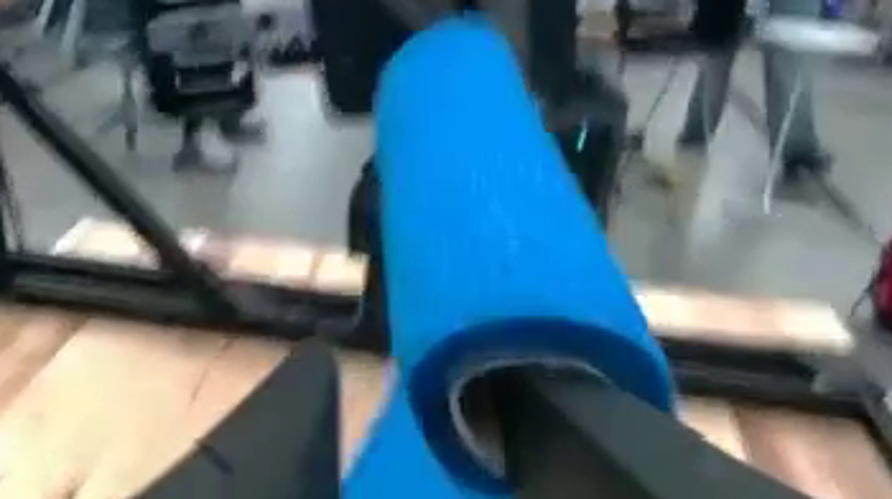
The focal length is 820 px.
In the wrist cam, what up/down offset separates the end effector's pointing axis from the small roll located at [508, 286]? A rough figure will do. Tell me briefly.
I'd say 0.02 m up.
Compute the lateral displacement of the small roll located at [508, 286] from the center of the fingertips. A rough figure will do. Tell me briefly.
Should be 0.01 m right.
